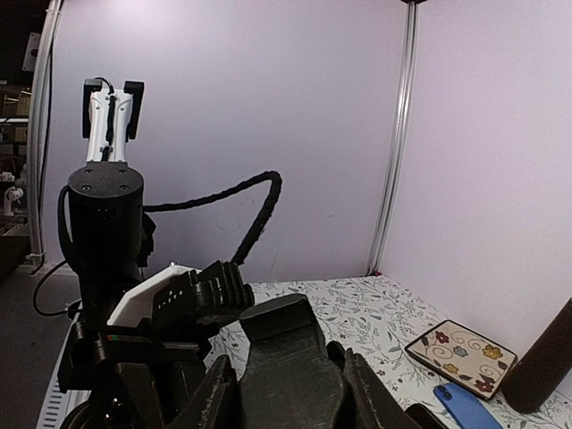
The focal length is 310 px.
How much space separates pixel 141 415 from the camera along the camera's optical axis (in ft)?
0.40

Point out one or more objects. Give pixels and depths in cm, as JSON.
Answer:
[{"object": "phone", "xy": [463, 407], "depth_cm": 38.0}]

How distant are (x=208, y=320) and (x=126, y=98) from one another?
353 mm

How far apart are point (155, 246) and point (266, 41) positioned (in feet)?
2.00

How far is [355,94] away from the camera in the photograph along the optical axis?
2.746 feet

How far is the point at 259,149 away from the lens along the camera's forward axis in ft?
2.56

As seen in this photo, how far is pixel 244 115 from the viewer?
0.74 m

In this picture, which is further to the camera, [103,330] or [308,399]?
[103,330]

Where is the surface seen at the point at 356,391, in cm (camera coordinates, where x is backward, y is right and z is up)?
(-7.1, 1.9, -4.9)

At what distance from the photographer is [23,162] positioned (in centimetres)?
55.2

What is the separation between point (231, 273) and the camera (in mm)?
141

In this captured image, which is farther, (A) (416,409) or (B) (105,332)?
(A) (416,409)

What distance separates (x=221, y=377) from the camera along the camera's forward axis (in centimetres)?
7.7

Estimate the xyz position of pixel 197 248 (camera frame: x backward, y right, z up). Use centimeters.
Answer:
(-78.7, -23.7, -9.6)

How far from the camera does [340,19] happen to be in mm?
754

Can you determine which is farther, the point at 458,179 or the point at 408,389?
the point at 458,179

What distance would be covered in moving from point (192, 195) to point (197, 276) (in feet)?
2.12

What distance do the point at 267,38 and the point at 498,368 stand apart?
3.103 ft
